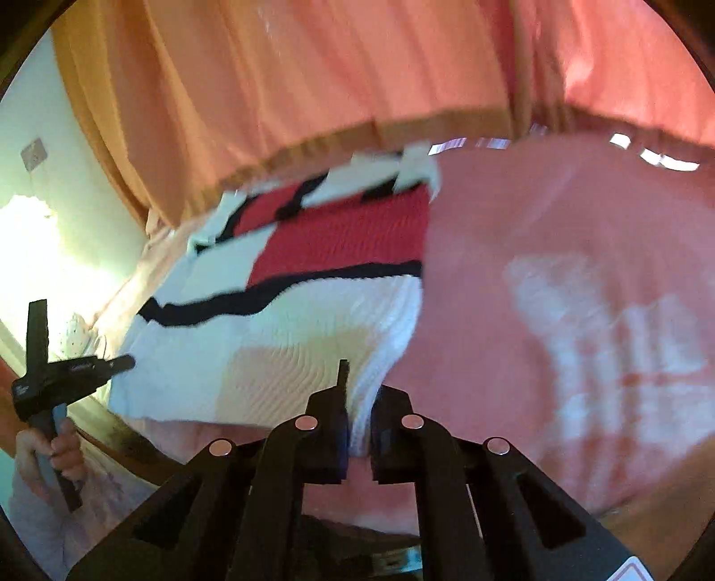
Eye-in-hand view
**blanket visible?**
Yes.

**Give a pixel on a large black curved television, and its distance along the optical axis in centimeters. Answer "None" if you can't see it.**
None

